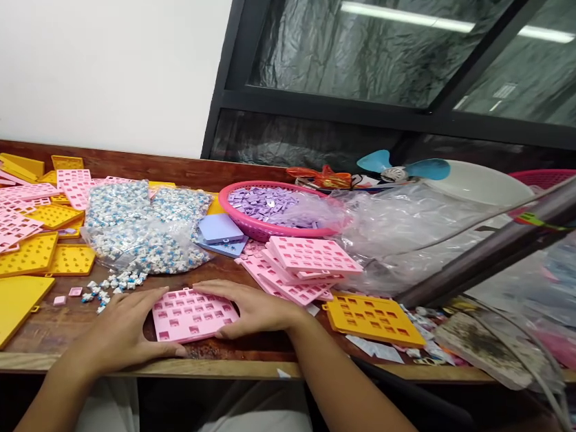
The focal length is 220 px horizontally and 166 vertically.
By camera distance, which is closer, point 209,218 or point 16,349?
point 16,349

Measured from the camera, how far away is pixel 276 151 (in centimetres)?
95.8

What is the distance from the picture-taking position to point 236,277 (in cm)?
47.8

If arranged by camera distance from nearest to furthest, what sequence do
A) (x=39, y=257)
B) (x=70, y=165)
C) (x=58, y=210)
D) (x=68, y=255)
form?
(x=39, y=257), (x=68, y=255), (x=58, y=210), (x=70, y=165)

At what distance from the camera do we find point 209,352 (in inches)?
12.52

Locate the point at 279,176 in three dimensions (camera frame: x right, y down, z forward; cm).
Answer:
(-3.5, -20.2, 89.8)

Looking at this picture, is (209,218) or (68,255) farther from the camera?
(209,218)

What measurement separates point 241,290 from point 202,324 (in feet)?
0.316

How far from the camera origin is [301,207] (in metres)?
0.593

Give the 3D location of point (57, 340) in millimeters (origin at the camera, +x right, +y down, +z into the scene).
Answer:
(-308, 242, 216)

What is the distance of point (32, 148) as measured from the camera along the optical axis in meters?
0.446

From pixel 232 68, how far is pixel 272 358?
0.885 meters

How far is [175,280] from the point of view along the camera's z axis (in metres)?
0.403

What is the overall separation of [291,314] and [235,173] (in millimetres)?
629

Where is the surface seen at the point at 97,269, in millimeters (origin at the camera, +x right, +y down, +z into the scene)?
(-363, 151, 338)

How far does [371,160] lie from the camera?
3.229 ft

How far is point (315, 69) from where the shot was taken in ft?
2.723

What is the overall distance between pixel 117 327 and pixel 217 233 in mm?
331

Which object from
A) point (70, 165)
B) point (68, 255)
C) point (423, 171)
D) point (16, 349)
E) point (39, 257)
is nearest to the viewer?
point (16, 349)

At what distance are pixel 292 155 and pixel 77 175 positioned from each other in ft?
2.779

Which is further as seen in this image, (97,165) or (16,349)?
(97,165)

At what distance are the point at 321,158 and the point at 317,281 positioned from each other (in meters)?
0.794

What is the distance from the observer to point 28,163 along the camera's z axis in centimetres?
43.6
